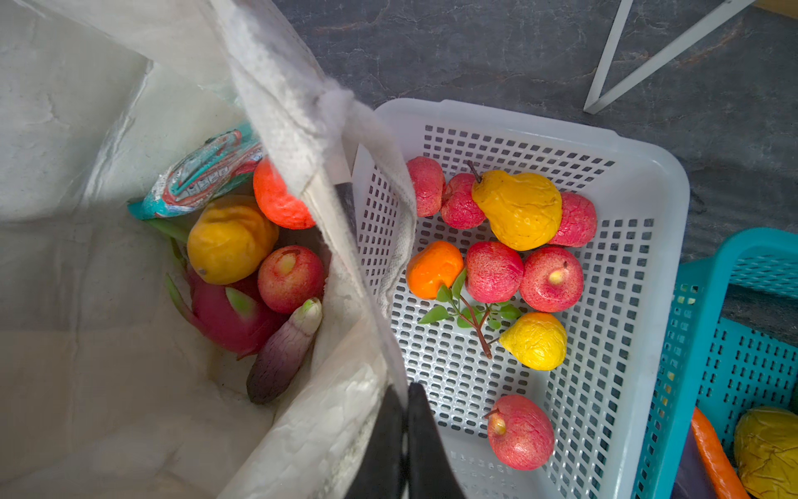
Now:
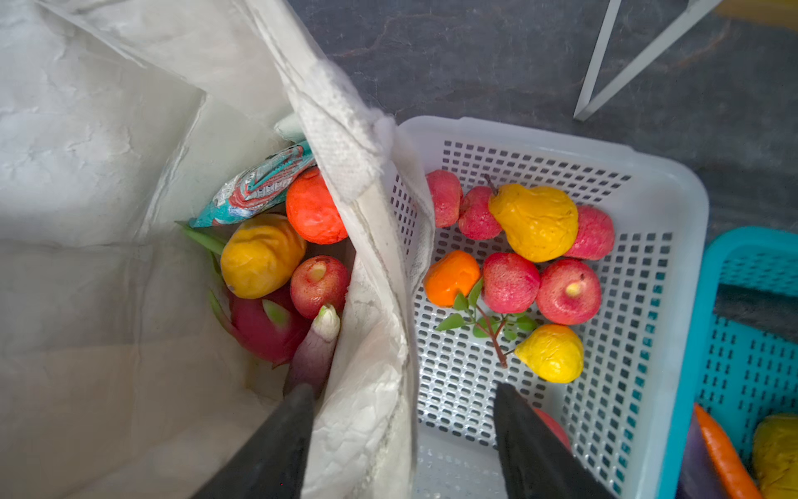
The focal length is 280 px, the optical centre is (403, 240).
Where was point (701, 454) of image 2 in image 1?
[689, 445]
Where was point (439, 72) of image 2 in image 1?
[440, 51]
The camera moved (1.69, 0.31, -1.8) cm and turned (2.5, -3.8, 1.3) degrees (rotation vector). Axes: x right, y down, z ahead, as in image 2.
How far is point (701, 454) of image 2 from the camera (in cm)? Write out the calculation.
In image 1: (689, 445)
Lens distortion: small, but non-square pixels can throw off triangulation
Estimated depth ≈ 26.7 cm
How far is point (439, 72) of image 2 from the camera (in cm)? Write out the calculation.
In image 1: (440, 51)
Lens distortion: small, but non-square pixels can throw off triangulation
Estimated depth ≈ 36.3 cm
